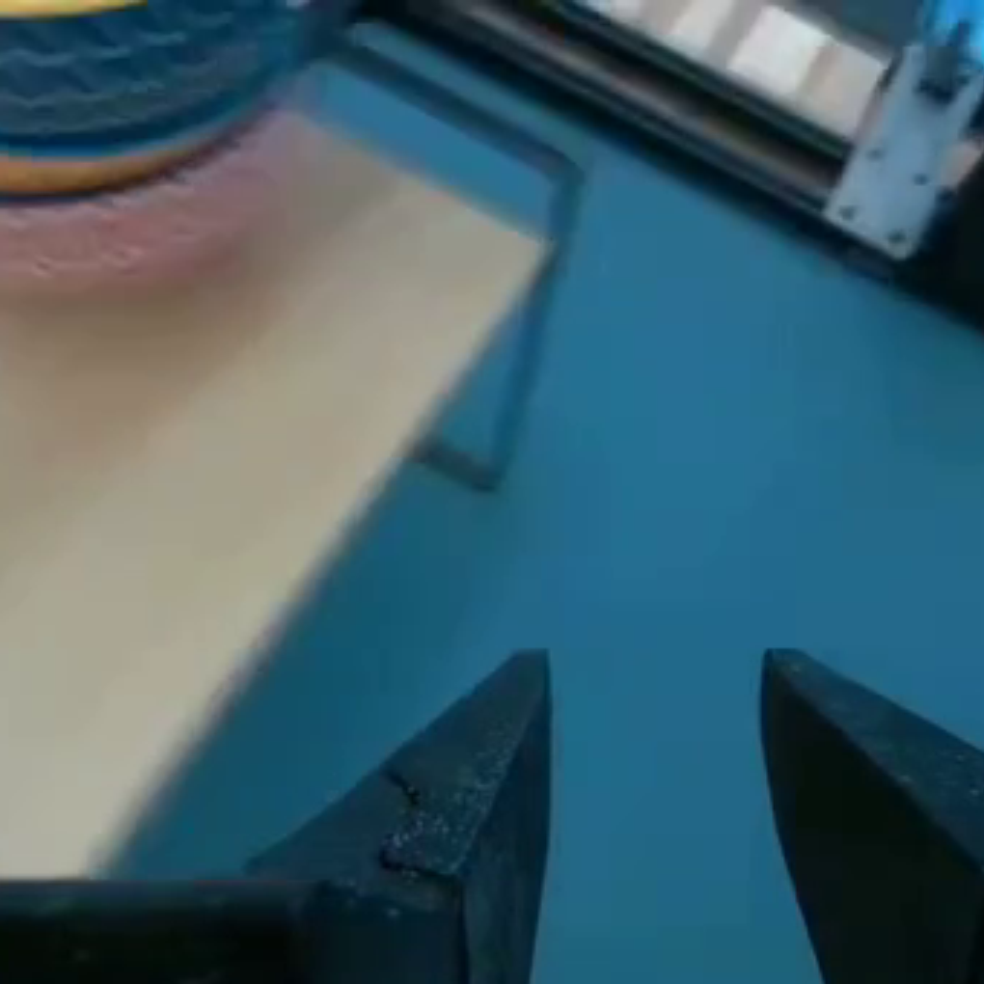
Q1. which vertical way in the frame should the gripper move to stay clear of the top bowl at pixel (85, 82)?
A1. Down

Q2. If the robot's other arm moved the top bowl at pixel (85, 82) into line with this gripper, toward which side of the image would it move it?
A2. Right

